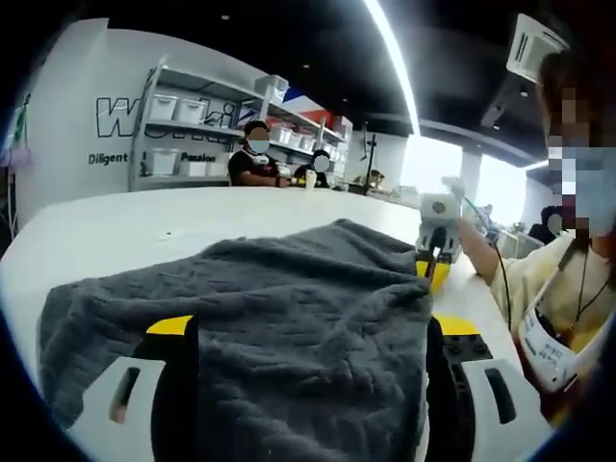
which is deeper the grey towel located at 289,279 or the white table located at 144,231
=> white table
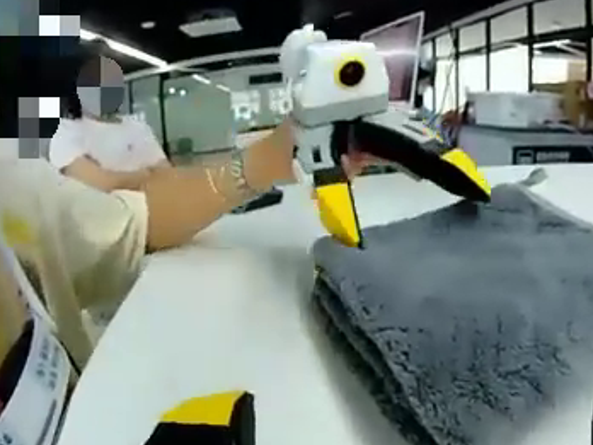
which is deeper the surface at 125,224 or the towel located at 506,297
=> surface at 125,224
